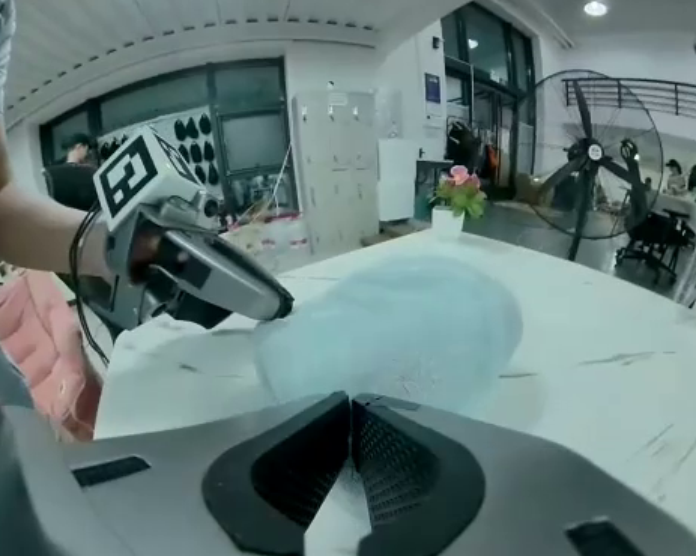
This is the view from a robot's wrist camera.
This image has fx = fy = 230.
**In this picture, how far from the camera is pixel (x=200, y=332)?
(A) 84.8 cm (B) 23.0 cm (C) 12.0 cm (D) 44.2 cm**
(B)

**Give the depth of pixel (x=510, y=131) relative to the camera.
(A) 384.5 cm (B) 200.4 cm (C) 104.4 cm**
(A)

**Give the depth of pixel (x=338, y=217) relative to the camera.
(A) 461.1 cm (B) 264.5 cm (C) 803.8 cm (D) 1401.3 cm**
(B)

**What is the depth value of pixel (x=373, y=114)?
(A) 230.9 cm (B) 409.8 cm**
(A)

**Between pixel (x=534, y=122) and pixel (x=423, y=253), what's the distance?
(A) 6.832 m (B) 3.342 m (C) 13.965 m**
(A)

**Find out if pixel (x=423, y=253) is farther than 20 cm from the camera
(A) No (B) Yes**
(B)

